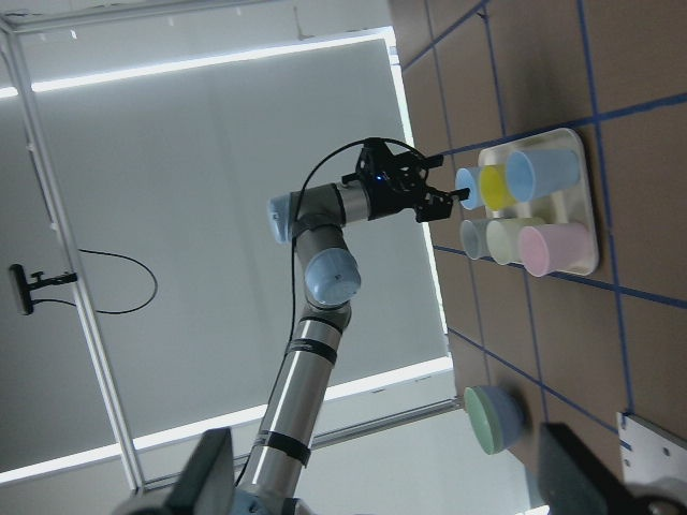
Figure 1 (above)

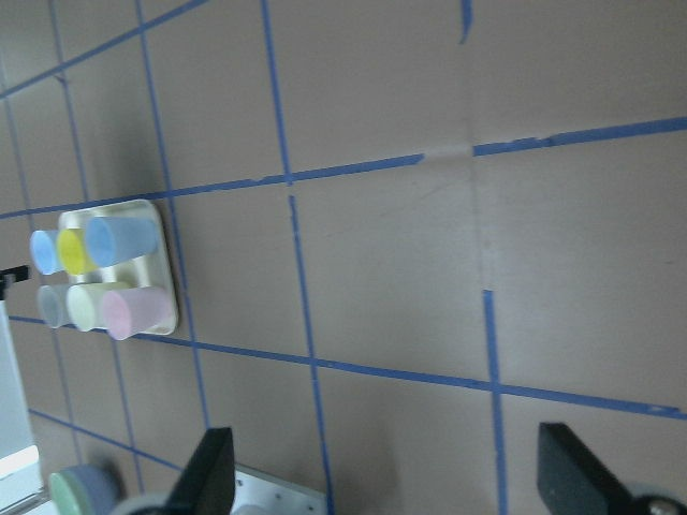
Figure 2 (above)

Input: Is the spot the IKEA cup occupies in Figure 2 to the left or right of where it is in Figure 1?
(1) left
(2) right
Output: (1)
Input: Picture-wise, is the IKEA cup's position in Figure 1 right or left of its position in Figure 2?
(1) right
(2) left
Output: (1)
